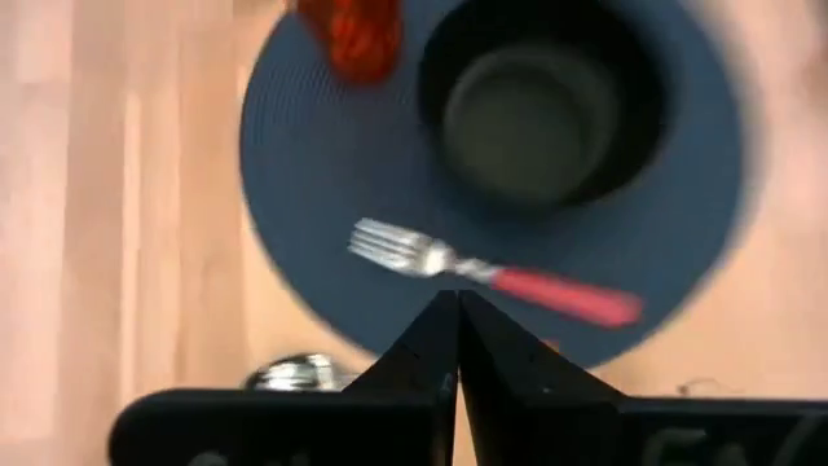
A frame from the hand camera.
How big is the sideways gap from the hand to the fork near [485, 271], and which way, in cm? Answer in a sentence.
The TCP must translate sideways to align with the fork near [485, 271], by 3.7 centimetres right.
Please estimate how far the fork near [485, 271] lies ahead of the gripper tips along its pointing axis. Give it in cm. Answer in a sentence.
The remaining forward travel before the fingers are even with the fork near [485, 271] is 17.1 centimetres.
